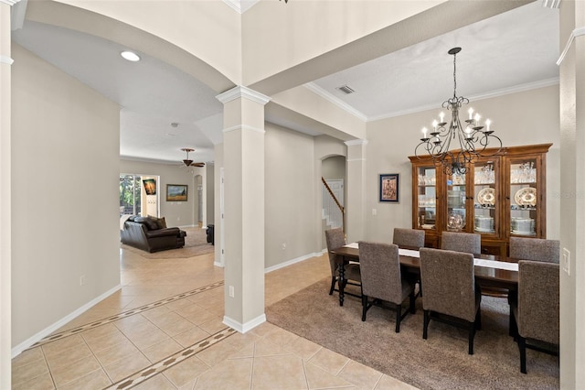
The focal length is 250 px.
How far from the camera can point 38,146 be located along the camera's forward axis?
2.63 m

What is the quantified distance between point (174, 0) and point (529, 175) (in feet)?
15.4

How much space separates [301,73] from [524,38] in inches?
92.0

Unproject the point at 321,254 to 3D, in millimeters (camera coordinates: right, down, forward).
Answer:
(695, 1422, 6141)

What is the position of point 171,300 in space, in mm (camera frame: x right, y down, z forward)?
(-1683, 1467, 3537)

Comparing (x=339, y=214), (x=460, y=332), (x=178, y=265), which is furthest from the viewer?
(x=339, y=214)

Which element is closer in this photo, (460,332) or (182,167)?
(460,332)

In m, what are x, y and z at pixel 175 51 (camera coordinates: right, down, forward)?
(-0.99, -1.21, 2.15)

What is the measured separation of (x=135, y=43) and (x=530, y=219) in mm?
5069

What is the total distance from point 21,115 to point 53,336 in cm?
222

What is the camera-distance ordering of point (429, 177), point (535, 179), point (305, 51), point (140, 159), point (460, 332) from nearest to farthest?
point (305, 51), point (460, 332), point (535, 179), point (429, 177), point (140, 159)

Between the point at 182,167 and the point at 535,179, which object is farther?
the point at 182,167

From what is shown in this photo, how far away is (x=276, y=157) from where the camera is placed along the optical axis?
16.8 feet

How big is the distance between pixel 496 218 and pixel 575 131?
302 cm

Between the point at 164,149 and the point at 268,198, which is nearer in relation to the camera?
the point at 268,198

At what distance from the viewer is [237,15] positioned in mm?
2635

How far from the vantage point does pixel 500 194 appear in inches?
144

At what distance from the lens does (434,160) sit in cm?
406

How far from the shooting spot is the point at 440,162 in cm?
404

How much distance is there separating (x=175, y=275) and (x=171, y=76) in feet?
11.2

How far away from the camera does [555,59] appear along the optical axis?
298 centimetres

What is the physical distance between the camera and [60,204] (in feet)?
9.53

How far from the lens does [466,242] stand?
3.34 m
